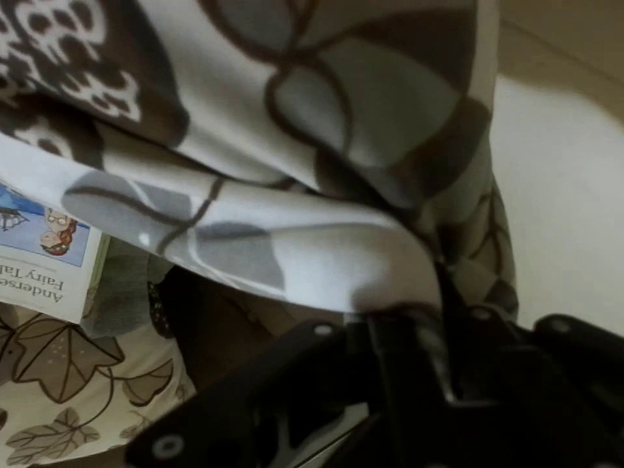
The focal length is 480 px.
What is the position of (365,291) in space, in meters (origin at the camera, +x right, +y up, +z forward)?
(0.014, -0.015, 0.127)

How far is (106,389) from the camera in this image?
0.58m

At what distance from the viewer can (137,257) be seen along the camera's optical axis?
22.69 inches

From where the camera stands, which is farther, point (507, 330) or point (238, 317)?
point (238, 317)

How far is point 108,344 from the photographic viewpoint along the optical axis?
58.0 centimetres

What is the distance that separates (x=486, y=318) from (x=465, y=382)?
0.02m

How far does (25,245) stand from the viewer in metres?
0.48

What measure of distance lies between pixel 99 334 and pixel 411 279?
53.1 centimetres

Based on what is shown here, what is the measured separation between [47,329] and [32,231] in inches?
4.94

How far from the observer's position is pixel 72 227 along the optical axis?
0.48 metres

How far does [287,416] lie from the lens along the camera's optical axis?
0.349 feet

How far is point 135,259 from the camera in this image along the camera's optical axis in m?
0.58

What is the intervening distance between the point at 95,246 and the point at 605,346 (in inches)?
18.93

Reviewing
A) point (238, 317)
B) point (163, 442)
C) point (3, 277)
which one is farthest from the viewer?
point (238, 317)

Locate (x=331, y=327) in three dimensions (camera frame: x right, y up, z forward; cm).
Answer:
(0.5, -2.4, 12.1)

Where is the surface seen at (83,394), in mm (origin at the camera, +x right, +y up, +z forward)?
(-269, -189, 569)

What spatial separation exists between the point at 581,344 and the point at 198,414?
8.8 cm

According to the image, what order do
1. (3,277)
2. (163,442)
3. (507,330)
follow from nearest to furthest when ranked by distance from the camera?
(163,442) < (507,330) < (3,277)

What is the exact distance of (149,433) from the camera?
0.286 feet

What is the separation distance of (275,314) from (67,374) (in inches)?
10.74

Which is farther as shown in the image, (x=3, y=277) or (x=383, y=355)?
(x=3, y=277)

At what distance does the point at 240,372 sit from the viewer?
4.07 inches

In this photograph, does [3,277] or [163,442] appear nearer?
[163,442]
